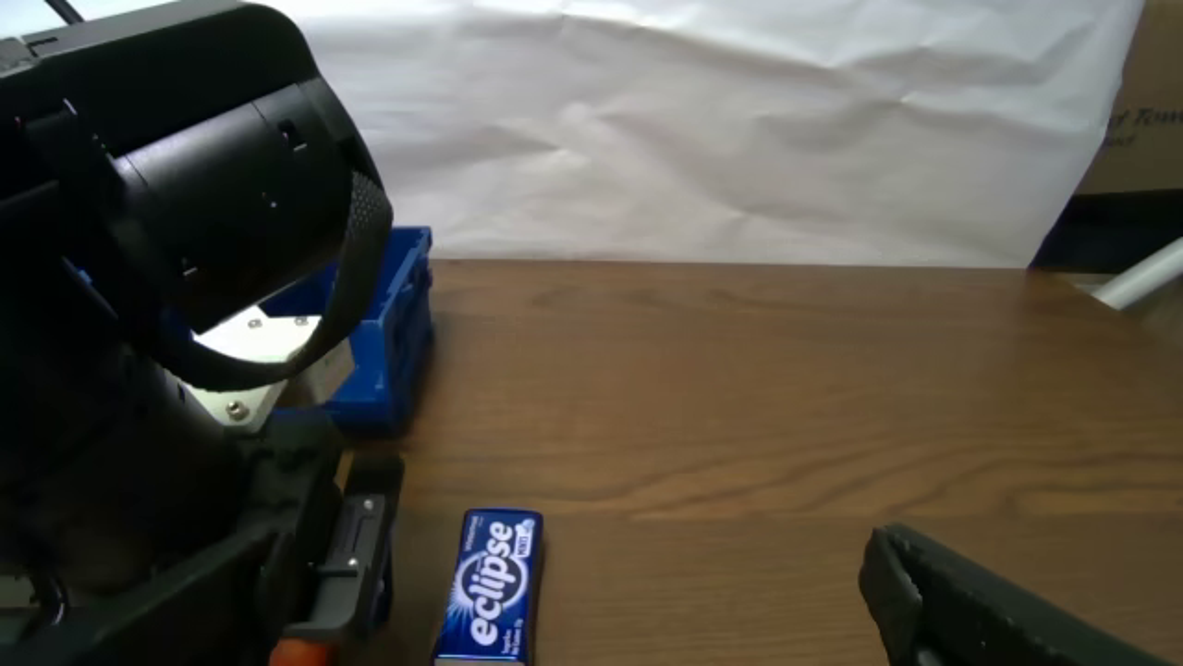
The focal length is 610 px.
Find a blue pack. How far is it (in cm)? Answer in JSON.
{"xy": [487, 635], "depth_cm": 24.2}
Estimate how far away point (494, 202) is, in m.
0.587
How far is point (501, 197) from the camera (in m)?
0.584
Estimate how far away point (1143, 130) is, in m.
0.618
